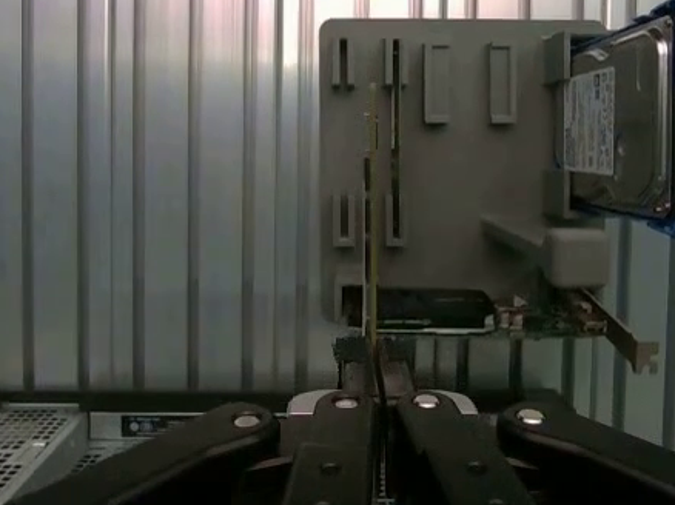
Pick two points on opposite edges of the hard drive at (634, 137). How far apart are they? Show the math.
Actual size ≈ 10.5 cm
Endpoints: (629, 214), (643, 19)
Size in the image = √((643 − 629)² + (214 − 19)²) = 196 px
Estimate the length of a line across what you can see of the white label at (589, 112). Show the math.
Actual size ≈ 6.2 cm
Endpoints: (589, 73), (589, 173)
Size in the image = 173 − 73 = 100 px
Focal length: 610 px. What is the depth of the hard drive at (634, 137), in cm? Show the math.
Distance from the camera = focal length × actual size ÷ size in the image = 610 × 10.5 ÷ 196 = 32.7 cm
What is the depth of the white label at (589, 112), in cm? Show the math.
Distance from the camera = focal length × actual size ÷ size in the image = 610 × 6.2 ÷ 100 = 37.8 cm
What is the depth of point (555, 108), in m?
0.43
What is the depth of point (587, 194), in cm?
37.9
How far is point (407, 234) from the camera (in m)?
0.42
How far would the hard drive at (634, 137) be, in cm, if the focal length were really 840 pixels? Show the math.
Distance from the camera = focal length × actual size ÷ size in the image = 840 × 10.5 ÷ 196 = 45.0 cm
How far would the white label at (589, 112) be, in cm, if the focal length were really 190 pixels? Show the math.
Distance from the camera = focal length × actual size ÷ size in the image = 190 × 6.2 ÷ 100 = 11.8 cm
